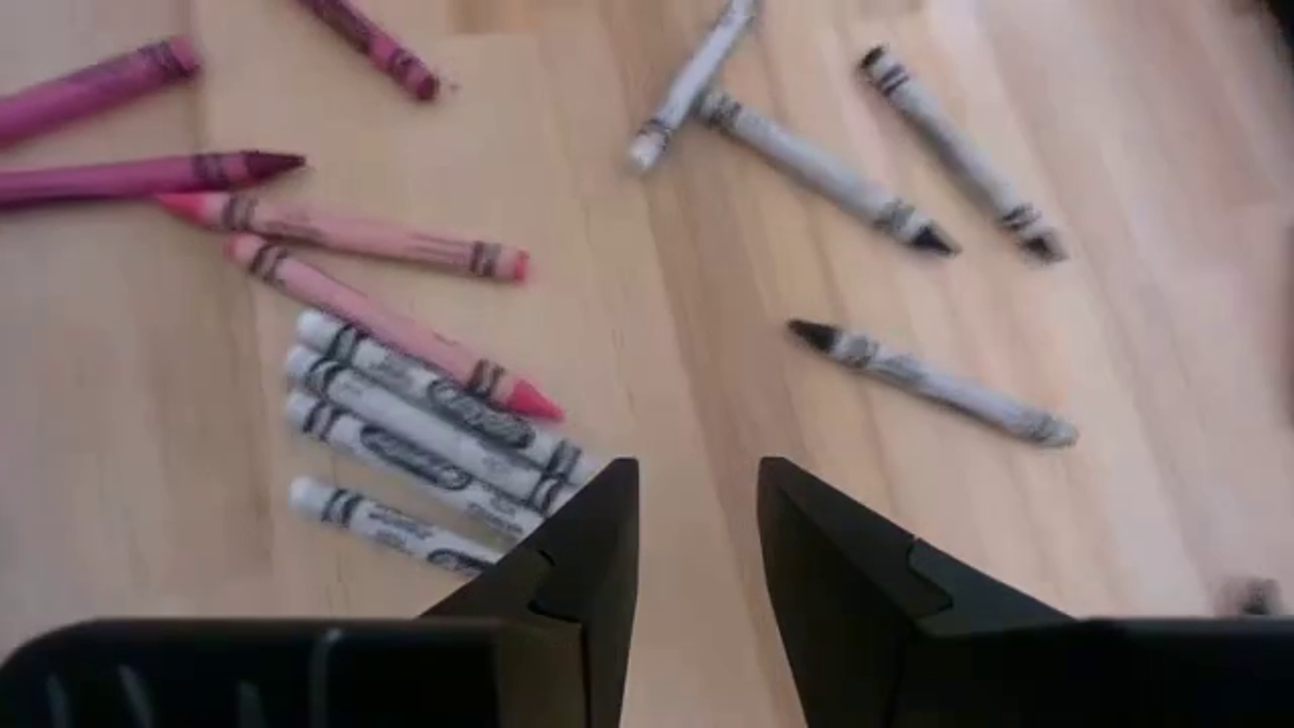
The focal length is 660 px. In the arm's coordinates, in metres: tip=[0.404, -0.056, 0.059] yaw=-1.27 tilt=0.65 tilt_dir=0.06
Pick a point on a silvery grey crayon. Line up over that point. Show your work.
Silvery grey crayon: pixel (856, 193)
Where the gripper would land: (641, 503)
Offset right in the picture ≈ 0.066 m
Offset up in the picture ≈ 0.094 m
Picture right, in the arm's axes = (cos(yaw), sin(yaw)) = (cos(-1.27), sin(-1.27)) = (0.296, -0.955)
Picture up, in the arm's axes = (-sin(yaw), cos(yaw)) = (0.955, 0.296)
Move = offset right × picture right + offset up × picture up = 0.066 × (0.296, -0.955) + 0.094 × (0.955, 0.296) = (0.109, -0.035) m
Goal = tip + move = (0.404, -0.056) + (0.109, -0.035) = (0.513, -0.091) m
Distance to move = √(0.109² + (-0.035)²) = 0.114 m
Lined up before the move (within 0.02 m)? 0.114 ≥ 0.02, so no
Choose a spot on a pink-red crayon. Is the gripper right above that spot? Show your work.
Pink-red crayon: pixel (257, 255)
Where the gripper would land: (641, 503)
Offset right in the picture ≈ -0.098 m
Offset up in the picture ≈ 0.059 m
Picture right, in the arm's axes = (cos(yaw), sin(yaw)) = (cos(-1.27), sin(-1.27)) = (0.296, -0.955)
Picture up, in the arm's axes = (-sin(yaw), cos(yaw)) = (0.955, 0.296)
Move = offset right × picture right + offset up × picture up = -0.098 × (0.296, -0.955) + 0.059 × (0.955, 0.296) = (0.027, 0.111) m
Goal = tip + move = (0.404, -0.056) + (0.027, 0.111) = (0.431, 0.055) m
Distance to move = √(0.027² + 0.111²) = 0.114 m
Lined up (within 0.02 m)? 0.114 ≥ 0.02, so no
